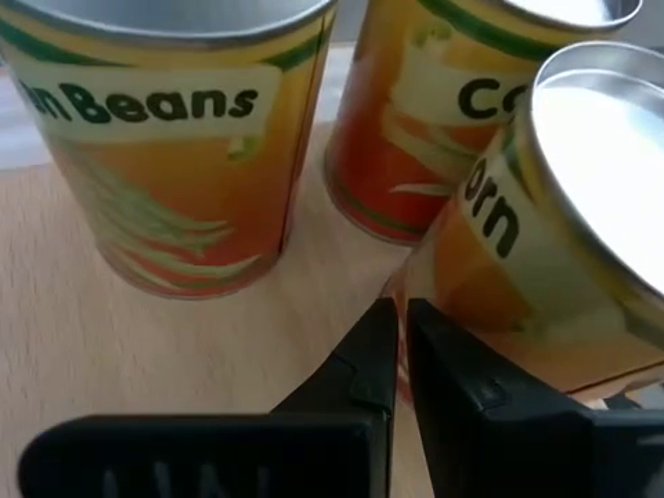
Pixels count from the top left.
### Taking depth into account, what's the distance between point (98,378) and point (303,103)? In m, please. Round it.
Roughly 0.10 m.

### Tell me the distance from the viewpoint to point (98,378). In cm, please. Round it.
The camera is 14 cm from point (98,378).

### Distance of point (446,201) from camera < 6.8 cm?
No

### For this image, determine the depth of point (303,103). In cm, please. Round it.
I'd say 10 cm.

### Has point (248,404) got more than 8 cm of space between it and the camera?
Yes

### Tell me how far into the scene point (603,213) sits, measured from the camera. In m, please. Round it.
Close to 0.08 m.

